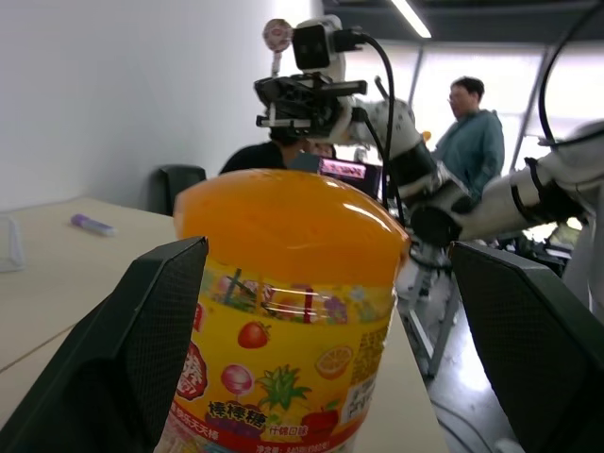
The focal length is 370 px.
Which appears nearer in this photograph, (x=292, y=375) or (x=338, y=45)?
(x=292, y=375)

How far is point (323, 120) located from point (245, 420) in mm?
281

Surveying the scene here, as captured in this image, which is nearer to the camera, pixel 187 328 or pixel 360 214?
pixel 187 328

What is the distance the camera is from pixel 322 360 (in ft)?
0.557

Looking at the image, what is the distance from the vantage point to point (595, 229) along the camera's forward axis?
1.094 ft

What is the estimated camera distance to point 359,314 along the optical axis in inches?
6.79

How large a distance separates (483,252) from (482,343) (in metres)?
0.021

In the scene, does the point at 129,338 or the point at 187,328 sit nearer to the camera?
the point at 129,338

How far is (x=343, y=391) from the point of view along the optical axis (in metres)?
0.178

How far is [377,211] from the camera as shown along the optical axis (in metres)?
0.191

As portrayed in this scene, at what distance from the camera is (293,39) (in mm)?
359

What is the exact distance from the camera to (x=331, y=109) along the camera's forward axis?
1.213ft

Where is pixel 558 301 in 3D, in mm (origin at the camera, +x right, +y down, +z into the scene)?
(45, 13, 65)

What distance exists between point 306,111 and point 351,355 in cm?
25.3

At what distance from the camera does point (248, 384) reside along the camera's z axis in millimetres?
170

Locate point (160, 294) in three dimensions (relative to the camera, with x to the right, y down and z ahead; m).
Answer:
(-0.027, 0.012, 0.070)

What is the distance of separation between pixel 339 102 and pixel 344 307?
263 millimetres

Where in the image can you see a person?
(469, 142)
